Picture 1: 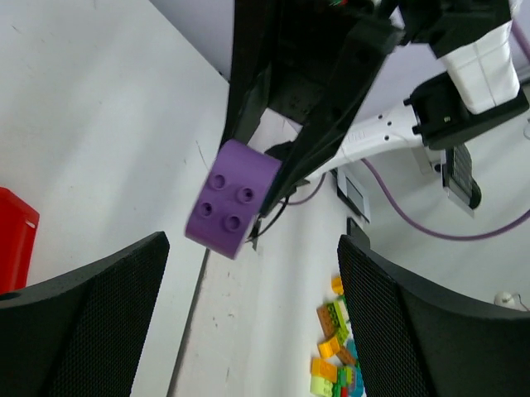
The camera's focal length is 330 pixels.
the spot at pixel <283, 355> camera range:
24.2 in
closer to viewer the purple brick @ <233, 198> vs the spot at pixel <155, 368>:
the purple brick @ <233, 198>
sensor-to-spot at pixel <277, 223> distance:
28.6 in
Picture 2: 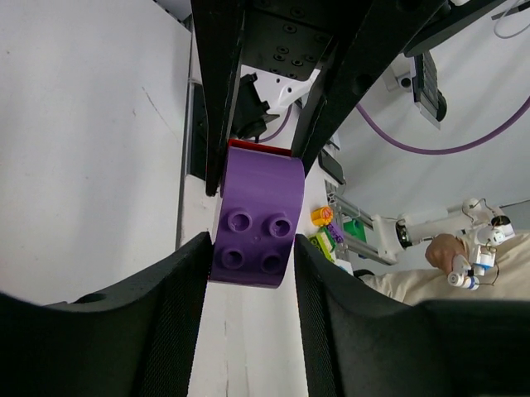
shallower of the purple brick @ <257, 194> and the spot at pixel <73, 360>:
the spot at pixel <73, 360>
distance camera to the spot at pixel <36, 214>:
13.2 in
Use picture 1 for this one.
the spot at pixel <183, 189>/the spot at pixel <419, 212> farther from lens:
the spot at pixel <419, 212>
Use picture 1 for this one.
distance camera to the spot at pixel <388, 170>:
46.2 in
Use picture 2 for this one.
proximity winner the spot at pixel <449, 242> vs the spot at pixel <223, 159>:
the spot at pixel <223, 159>
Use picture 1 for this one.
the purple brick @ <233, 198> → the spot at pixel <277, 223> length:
22.2 in
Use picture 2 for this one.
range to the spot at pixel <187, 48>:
25.0 in
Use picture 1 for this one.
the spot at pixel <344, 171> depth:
42.7 in
